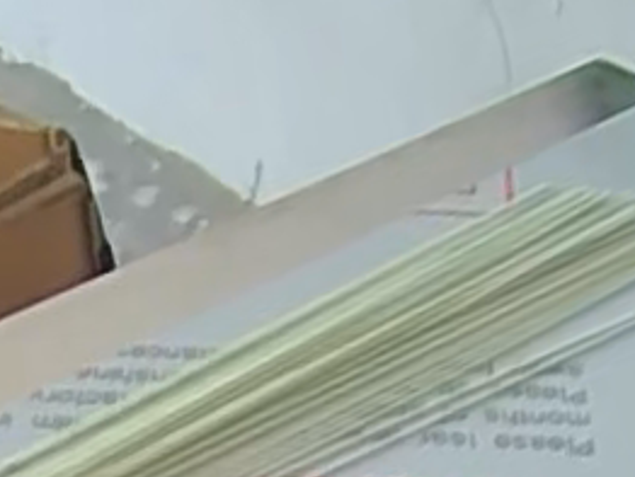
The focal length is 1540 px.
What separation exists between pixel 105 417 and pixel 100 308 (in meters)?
0.071

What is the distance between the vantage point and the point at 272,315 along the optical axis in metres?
0.751

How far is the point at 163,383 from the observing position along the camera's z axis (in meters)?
0.716

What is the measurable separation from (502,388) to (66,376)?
20.1 cm

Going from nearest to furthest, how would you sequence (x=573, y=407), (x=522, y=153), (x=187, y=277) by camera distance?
(x=573, y=407) < (x=187, y=277) < (x=522, y=153)

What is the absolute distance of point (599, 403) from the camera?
31.58 inches

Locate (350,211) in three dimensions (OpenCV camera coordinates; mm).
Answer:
(18, -14, 839)

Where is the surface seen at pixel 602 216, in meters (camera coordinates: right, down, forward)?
(0.153, -0.012, 0.821)

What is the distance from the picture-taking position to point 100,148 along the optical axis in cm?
175.8

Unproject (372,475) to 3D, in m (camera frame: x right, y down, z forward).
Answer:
(0.023, 0.103, 0.660)

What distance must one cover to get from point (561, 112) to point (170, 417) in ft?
1.185

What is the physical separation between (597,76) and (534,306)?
253mm

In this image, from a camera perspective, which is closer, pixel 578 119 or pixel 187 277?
pixel 187 277

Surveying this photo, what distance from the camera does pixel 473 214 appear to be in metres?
0.836

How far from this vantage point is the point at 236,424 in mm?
685

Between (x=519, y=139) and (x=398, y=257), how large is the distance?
0.149 metres

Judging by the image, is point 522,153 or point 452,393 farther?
point 522,153

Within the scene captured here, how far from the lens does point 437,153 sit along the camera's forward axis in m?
0.894

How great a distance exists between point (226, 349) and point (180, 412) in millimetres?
47

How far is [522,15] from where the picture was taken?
1433 mm

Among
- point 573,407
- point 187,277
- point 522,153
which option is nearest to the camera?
point 573,407

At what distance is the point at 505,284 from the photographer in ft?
2.563
